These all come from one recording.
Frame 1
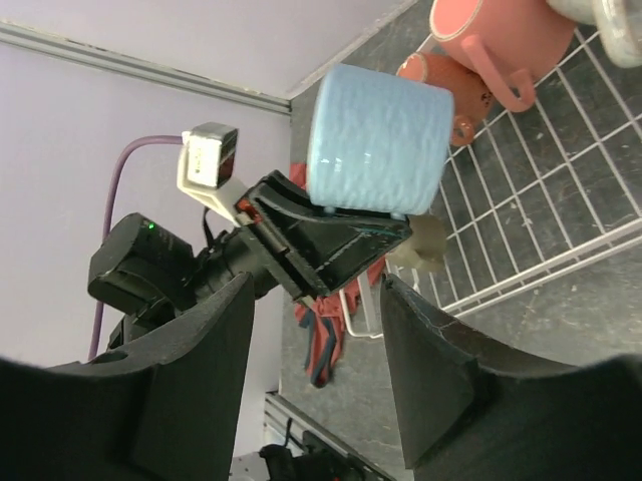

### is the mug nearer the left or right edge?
Right

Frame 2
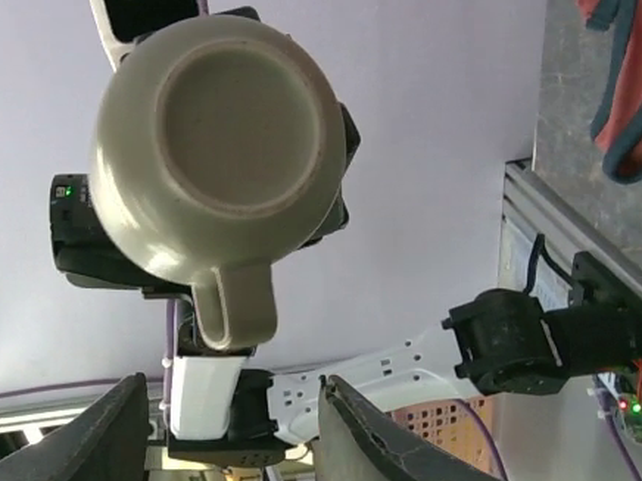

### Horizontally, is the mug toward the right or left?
Left

